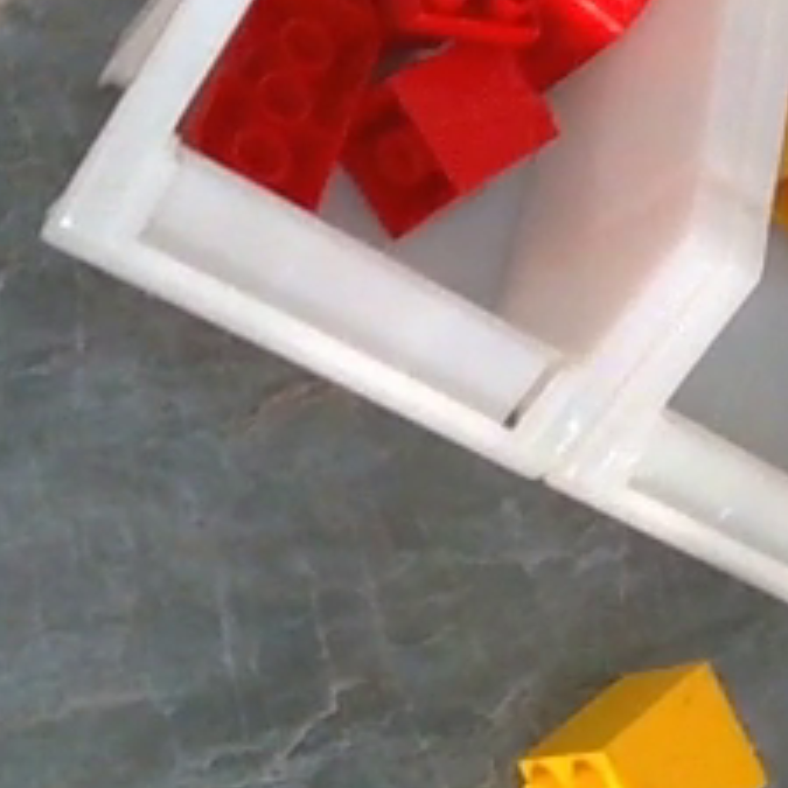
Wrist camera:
(1) Would a block dropped immediately to the image-left of the red lego located at [460, 113] crowd the space between the red lego located at [460, 113] and the yellow lego located at [646, 772]? Return JSON.
Solution: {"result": "no"}
(2) Would turning the camera right swing it toward or away from the yellow lego located at [646, 772]? Return JSON.
Solution: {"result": "toward"}
